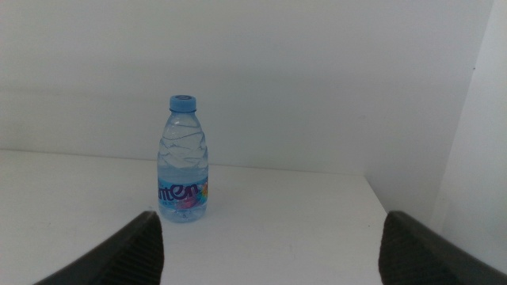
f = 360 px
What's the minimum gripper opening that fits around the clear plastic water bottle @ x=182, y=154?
6.1 cm
